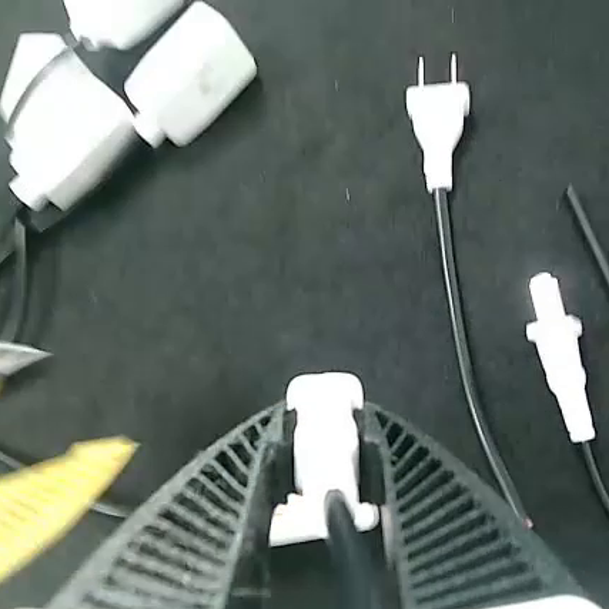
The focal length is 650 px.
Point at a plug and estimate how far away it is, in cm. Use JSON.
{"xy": [437, 106], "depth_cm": 25.4}
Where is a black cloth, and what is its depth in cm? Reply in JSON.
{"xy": [250, 257], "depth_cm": 25.4}
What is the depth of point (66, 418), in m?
0.25
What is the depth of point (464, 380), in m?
0.22
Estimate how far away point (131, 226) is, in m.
0.27
